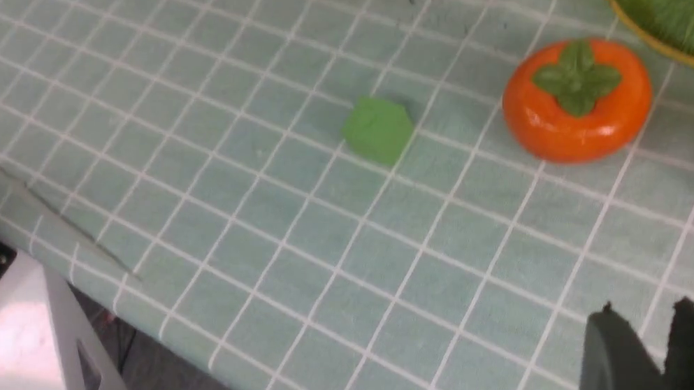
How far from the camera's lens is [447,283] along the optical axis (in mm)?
409

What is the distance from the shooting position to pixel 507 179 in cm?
42.5

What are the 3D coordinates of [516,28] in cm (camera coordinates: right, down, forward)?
(12.8, -12.6, 47.1)

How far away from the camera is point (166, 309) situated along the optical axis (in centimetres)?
46.9

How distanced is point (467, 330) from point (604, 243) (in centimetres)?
10.2

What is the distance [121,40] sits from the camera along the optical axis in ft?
1.965

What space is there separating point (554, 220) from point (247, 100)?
264 mm

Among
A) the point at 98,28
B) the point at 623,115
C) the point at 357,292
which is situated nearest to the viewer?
the point at 623,115

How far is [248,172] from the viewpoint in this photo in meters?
0.495

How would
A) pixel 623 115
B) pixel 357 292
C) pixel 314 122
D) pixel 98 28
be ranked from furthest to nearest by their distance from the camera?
1. pixel 98 28
2. pixel 314 122
3. pixel 357 292
4. pixel 623 115

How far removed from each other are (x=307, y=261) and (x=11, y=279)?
0.256 m

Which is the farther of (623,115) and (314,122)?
(314,122)

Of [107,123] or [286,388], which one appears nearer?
[286,388]

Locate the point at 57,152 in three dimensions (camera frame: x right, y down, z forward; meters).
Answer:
(-0.245, -0.036, 0.565)

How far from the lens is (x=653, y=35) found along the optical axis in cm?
42.3

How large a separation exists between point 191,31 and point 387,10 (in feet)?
0.587

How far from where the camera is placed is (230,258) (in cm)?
47.0

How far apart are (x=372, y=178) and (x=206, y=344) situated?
16.4 centimetres

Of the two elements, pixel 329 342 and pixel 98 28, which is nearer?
pixel 329 342

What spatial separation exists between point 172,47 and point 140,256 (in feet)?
0.635

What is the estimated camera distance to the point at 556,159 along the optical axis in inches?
15.40

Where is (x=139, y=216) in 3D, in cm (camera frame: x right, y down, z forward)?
(-16.1, 1.7, 51.1)

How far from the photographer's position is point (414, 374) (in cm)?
39.3
